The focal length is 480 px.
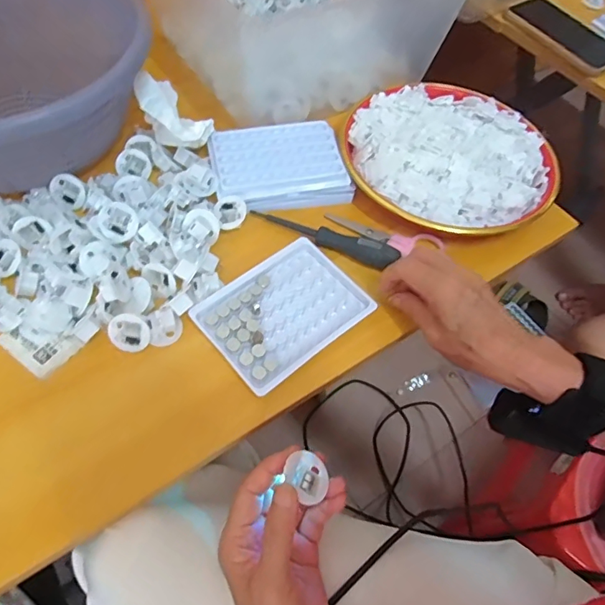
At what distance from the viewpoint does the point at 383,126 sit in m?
0.515

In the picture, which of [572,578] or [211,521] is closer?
[211,521]

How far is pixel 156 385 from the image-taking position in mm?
367

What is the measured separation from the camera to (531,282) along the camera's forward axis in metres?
1.094

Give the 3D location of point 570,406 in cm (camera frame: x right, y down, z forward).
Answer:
(19.6, 7.7, 35.9)

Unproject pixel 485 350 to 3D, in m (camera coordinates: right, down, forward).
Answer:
(0.131, 0.035, 0.350)

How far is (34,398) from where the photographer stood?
34.5 cm

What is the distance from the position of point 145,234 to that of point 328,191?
0.585 ft

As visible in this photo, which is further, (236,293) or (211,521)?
(236,293)

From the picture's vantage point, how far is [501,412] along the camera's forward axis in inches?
15.04

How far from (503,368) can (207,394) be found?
22.0 cm

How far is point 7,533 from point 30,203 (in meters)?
0.285

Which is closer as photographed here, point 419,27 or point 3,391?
point 3,391

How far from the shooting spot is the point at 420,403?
2.865ft

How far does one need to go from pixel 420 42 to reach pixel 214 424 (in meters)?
0.523

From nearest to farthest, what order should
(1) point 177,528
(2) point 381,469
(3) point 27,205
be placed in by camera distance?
1. (1) point 177,528
2. (3) point 27,205
3. (2) point 381,469

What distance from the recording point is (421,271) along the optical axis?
0.379 meters

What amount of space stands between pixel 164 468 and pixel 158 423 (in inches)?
1.31

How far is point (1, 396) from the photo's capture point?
0.342 meters

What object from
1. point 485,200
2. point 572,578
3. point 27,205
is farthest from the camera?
point 485,200

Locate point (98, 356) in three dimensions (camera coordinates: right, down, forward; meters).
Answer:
(-0.163, 0.043, 0.373)

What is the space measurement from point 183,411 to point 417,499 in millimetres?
570

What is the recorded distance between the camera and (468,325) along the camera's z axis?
13.97 inches
